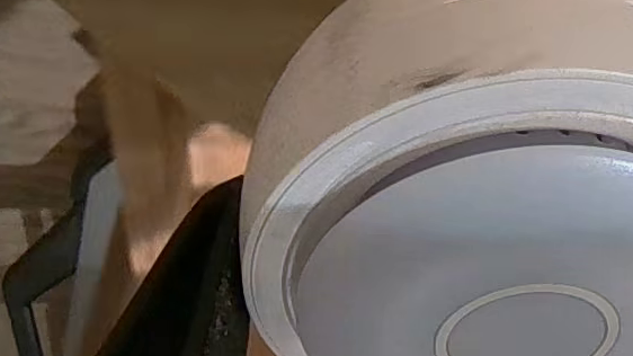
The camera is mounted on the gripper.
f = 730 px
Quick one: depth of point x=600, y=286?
3.9 in.
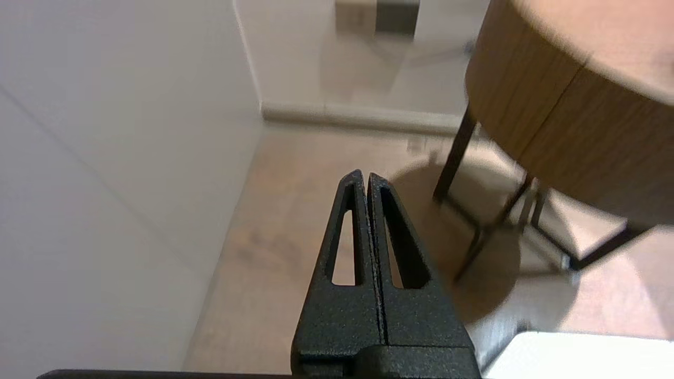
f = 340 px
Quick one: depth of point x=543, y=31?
12.6 in.
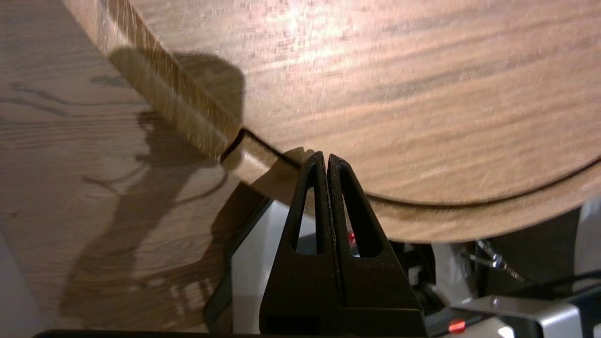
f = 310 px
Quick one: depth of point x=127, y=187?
28.6 in.
